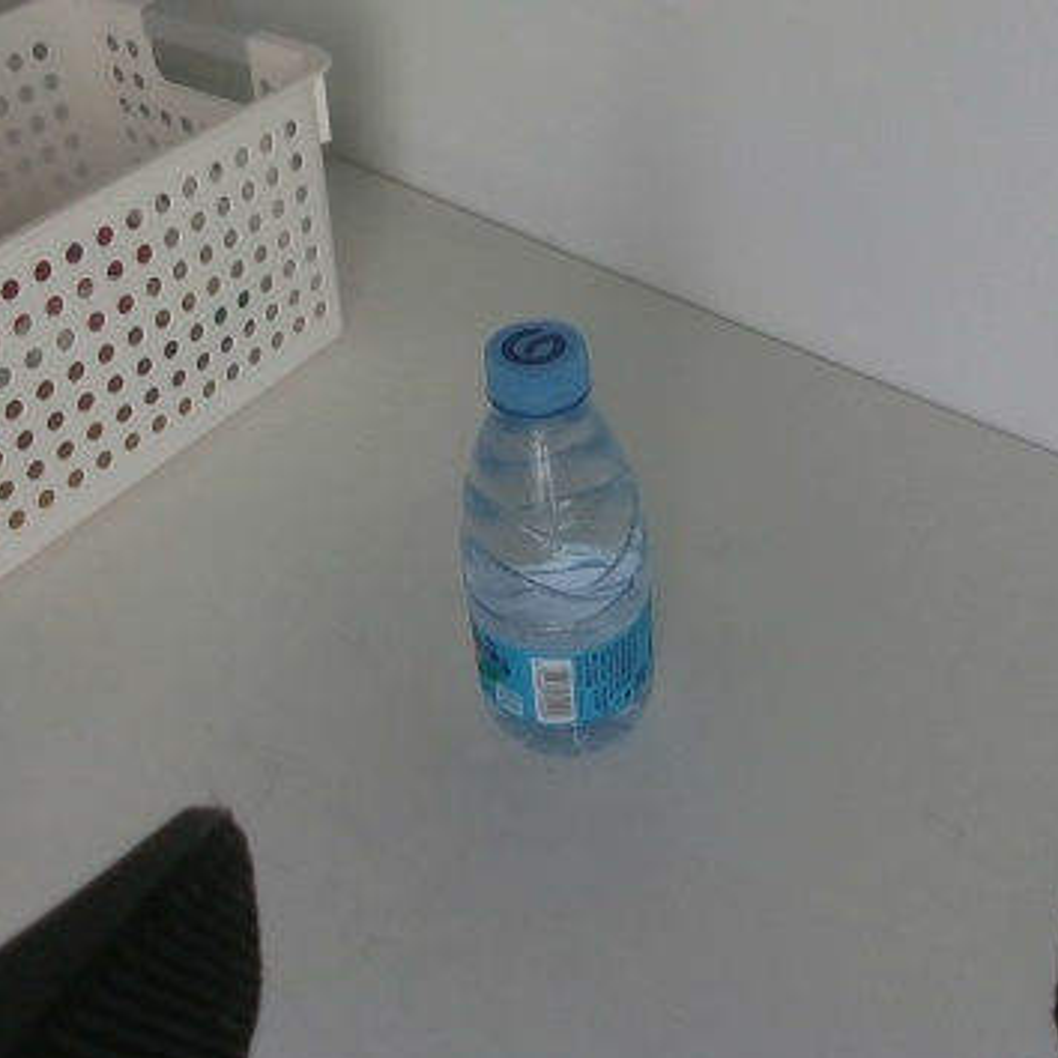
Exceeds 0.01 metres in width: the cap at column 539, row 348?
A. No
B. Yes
B
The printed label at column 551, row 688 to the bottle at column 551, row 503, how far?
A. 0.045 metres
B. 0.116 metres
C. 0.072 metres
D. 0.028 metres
C
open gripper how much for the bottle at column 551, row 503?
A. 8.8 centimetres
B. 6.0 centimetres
B
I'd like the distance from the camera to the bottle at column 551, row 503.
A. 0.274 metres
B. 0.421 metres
B
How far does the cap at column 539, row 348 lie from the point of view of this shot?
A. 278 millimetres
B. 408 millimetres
B
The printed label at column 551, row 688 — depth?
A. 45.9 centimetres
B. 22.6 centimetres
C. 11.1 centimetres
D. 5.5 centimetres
A
